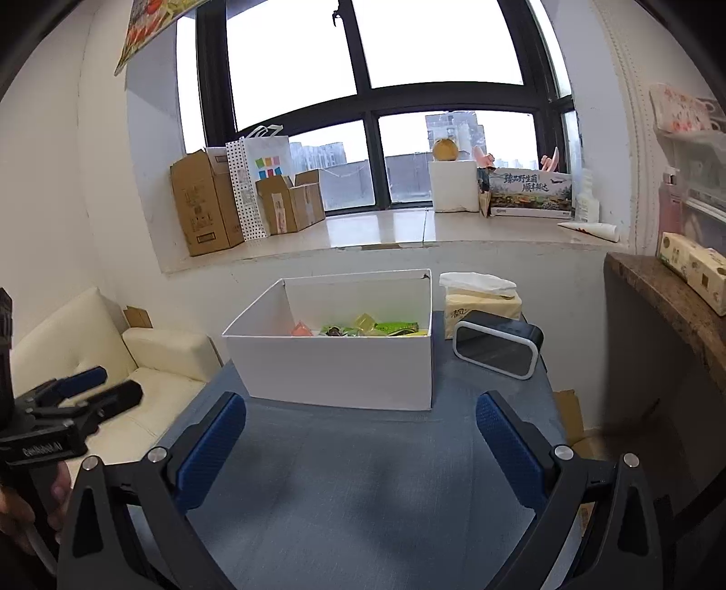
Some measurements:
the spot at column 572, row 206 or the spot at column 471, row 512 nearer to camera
spot at column 471, row 512
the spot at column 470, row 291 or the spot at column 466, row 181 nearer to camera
spot at column 470, row 291
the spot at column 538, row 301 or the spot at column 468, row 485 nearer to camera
spot at column 468, row 485
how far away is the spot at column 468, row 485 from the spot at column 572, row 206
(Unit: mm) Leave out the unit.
903
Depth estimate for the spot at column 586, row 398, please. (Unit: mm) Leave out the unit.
648
